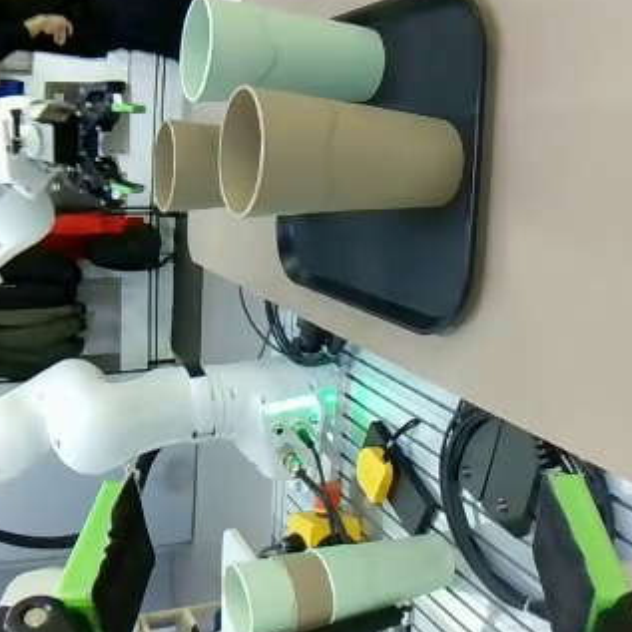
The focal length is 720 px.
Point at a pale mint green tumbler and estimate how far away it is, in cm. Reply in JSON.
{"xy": [236, 44], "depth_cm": 51.7}
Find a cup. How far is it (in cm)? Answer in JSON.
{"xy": [294, 154], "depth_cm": 43.3}
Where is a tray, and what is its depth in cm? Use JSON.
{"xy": [395, 264], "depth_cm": 59.0}
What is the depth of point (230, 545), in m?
1.277
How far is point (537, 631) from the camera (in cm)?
64.7
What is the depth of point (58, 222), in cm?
388.1
